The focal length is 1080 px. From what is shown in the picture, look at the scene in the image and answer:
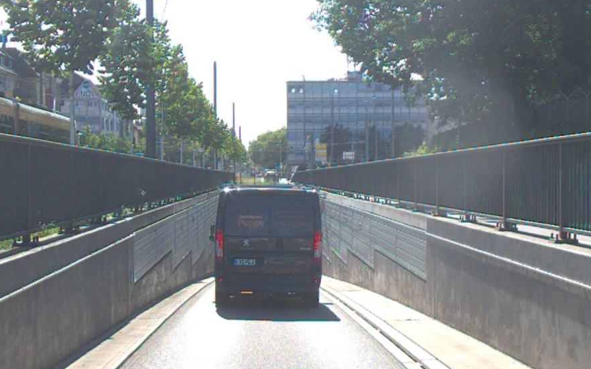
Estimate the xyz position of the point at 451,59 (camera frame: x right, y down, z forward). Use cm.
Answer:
(685, -522, 4753)

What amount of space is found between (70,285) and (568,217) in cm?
522

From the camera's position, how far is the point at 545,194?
38.3 feet

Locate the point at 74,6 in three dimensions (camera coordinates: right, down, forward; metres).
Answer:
(-4.45, -3.42, 21.80)

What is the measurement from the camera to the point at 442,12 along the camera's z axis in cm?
4541

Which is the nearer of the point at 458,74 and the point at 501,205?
the point at 501,205

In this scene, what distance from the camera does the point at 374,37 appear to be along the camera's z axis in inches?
2343

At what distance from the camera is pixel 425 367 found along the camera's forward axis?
1136 cm

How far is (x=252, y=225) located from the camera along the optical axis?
1966cm

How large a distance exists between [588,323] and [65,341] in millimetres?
5236

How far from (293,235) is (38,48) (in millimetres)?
6613

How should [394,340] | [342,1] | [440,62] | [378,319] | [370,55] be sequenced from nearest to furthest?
[394,340] < [378,319] < [440,62] < [342,1] < [370,55]

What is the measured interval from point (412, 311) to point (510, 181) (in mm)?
5787

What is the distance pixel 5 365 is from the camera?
27.6 feet

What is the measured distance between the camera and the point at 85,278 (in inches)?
492

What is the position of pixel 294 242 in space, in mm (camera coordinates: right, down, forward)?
(-15, 1012, 19691)

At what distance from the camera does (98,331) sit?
13.5 meters

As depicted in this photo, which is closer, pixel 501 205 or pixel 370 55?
pixel 501 205

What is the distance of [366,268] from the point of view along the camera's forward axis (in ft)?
92.9

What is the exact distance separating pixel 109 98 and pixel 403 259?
45.4 feet

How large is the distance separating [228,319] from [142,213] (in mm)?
3229

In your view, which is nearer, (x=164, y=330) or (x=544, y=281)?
(x=544, y=281)

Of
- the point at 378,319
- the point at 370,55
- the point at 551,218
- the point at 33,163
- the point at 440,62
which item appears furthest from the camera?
the point at 370,55
